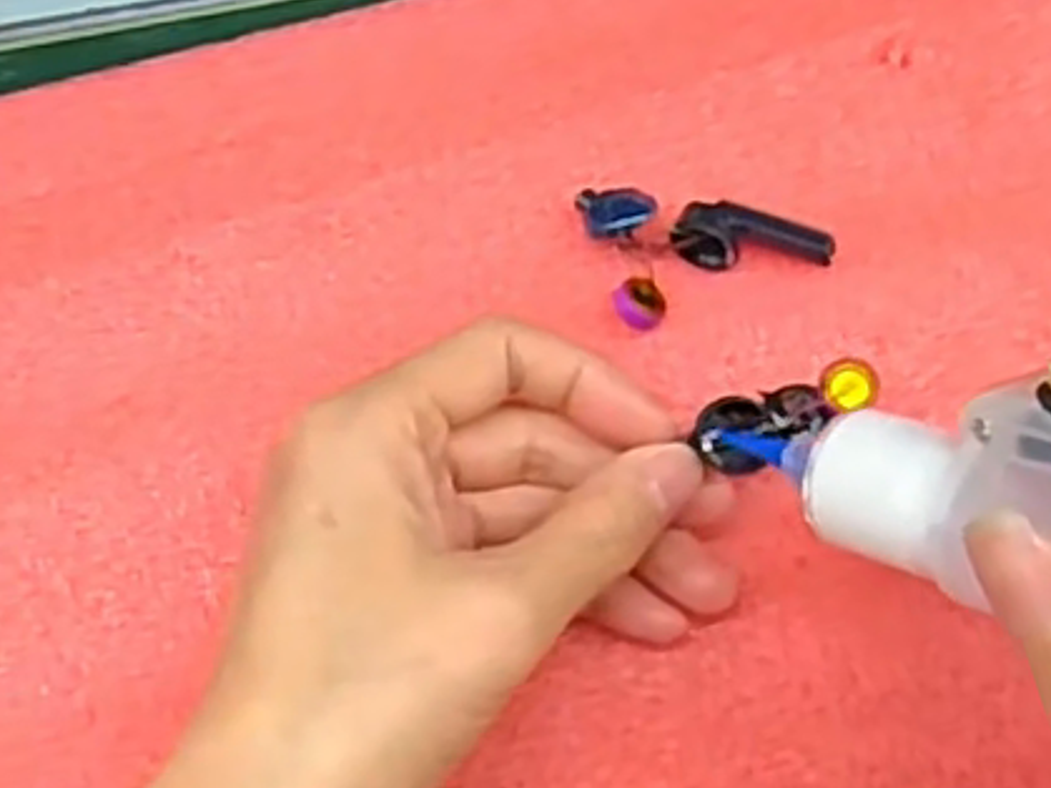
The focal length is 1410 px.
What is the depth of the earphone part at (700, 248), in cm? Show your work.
Opposite edges: (617, 312), (833, 236)
Actual span ≈ 5.1 cm
Span in the image = √((833 − 617)² + (312 − 236)²) = 229 px
Distance = focal length × actual span ÷ span in the image = 1410 × 5.1 ÷ 229 = 31.4 cm
